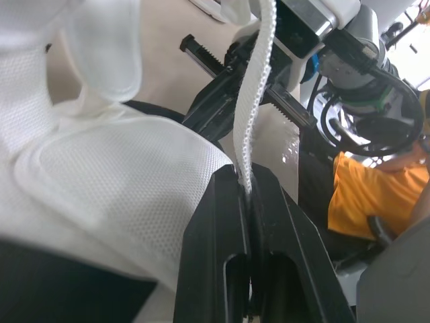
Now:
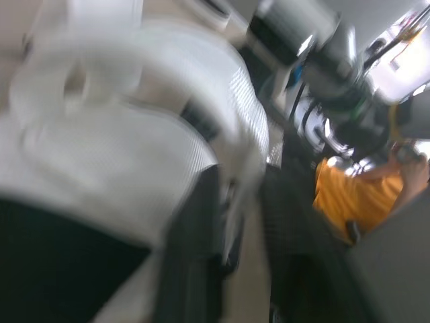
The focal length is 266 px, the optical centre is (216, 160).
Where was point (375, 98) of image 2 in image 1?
[404, 83]
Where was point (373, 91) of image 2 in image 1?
[401, 75]
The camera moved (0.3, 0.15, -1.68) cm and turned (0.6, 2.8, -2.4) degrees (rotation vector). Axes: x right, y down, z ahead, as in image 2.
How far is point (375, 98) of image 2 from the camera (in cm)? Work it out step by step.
In image 1: (404, 83)
Lens distortion: small
Corrected for the turn = (404, 83) rotated by (-0.6, -2.8, 2.4) degrees = (388, 96)
Disparity in x = 388 - 375 = 13 px
Pixels from centre = 388 - 216 = 172 px
Depth = (focal length * move right - pixels from centre * move ahead) / disparity = (266 * 0.3 - 172 * (-1.68)) / 13 = (79.8 - (-288.96)) / 13 = 368.76 / 13 = 28.4 cm
